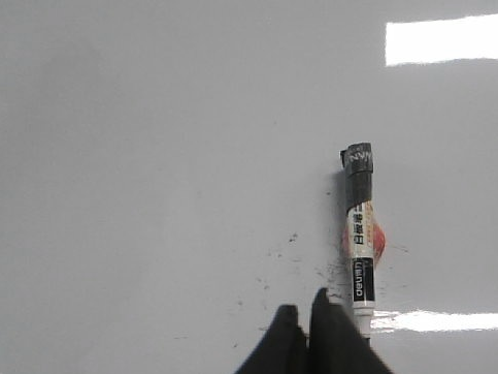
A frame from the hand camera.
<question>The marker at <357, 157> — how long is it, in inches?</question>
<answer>5.0</answer>
